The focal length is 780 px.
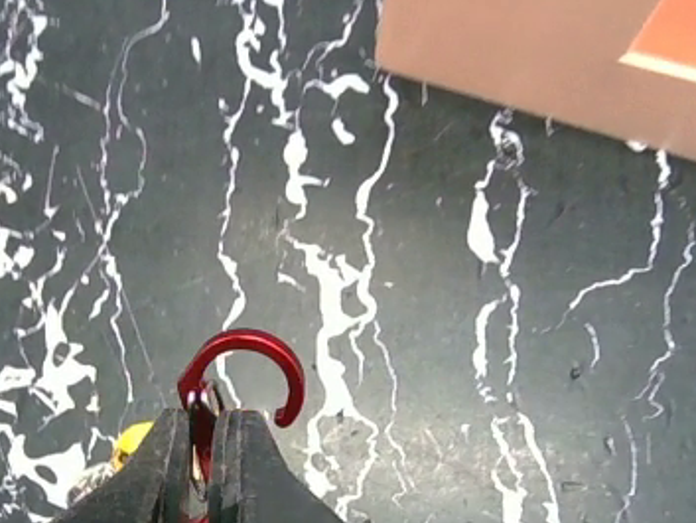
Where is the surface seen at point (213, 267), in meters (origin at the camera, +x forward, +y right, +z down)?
(0.282, -0.049, 0.002)

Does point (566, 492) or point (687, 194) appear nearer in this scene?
point (566, 492)

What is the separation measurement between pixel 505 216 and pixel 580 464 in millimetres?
92

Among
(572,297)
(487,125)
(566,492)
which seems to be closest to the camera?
(566,492)

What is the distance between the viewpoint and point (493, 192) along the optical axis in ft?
0.979

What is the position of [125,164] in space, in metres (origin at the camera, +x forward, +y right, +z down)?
(0.295, -0.086, -0.037)

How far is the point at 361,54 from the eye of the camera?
12.50 inches

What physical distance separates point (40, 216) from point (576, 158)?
0.664 ft

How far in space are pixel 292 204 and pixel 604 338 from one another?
0.120m

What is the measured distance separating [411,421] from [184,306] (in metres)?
0.090

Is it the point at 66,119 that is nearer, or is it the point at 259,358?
the point at 259,358

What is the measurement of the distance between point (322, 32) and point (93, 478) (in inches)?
7.62

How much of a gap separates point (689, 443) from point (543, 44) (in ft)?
0.465

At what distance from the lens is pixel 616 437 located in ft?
0.880

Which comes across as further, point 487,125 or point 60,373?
point 487,125

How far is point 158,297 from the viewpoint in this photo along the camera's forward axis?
277mm

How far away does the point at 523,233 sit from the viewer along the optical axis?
293 mm

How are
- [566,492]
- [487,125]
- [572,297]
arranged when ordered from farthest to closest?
[487,125], [572,297], [566,492]

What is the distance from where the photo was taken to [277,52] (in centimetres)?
31.6

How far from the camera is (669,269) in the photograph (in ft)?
0.955

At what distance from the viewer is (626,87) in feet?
0.931

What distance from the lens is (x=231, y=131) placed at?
302 mm

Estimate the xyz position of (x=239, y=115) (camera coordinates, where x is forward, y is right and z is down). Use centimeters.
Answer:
(30.5, -4.3, -5.6)
